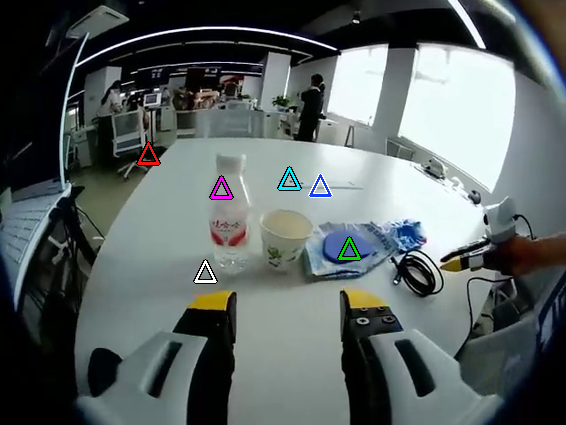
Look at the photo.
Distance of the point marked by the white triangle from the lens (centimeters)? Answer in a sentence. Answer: Relative to the camera, the point marked by the white triangle sits at a depth of 25.4cm.
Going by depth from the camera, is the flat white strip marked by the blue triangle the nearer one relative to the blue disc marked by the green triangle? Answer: No.
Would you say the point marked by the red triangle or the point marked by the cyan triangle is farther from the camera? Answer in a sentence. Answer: Between the point marked by the red triangle and the point marked by the cyan triangle, the object deeper in the scene is the point marked by the red triangle.
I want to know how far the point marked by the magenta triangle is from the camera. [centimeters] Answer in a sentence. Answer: The depth at the point marked by the magenta triangle is 18.9cm.
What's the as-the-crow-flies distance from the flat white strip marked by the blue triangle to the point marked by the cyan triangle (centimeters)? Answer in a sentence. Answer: Taking depth into account, the flat white strip marked by the blue triangle and the point marked by the cyan triangle are 9.8cm apart.
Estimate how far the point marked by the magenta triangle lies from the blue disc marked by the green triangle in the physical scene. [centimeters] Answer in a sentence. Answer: Measured point to point, the blue disc marked by the green triangle and the point marked by the magenta triangle are 25.6cm apart.
